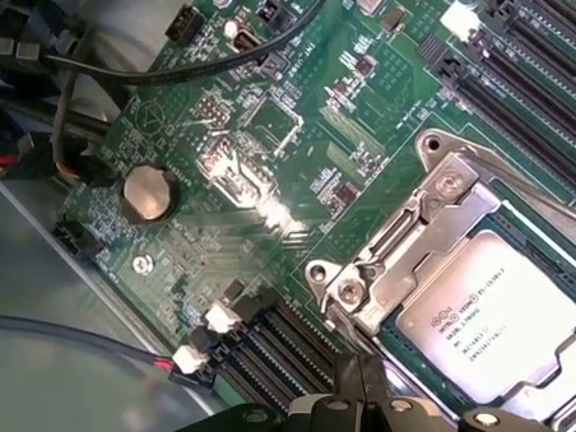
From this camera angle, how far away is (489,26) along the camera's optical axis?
0.446 feet

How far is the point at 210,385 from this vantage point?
7.05 inches

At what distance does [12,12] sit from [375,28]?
14.5 cm

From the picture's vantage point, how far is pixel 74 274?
19.5cm

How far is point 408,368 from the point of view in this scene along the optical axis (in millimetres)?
157

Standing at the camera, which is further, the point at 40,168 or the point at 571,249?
the point at 40,168

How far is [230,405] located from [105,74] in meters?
0.120

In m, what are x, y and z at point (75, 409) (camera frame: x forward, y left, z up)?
(0.150, 0.063, -0.058)

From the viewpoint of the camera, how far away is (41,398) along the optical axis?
14.6 cm

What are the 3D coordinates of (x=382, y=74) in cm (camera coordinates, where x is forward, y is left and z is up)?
(15.7, -3.0, 4.4)

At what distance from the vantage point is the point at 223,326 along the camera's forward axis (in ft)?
0.535

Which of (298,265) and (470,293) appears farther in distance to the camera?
(298,265)

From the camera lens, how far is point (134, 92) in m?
0.190

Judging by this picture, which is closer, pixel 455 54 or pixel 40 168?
pixel 455 54

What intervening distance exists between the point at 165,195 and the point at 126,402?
7.1 cm

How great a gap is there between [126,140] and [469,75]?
12.4 centimetres

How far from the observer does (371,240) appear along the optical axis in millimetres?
157
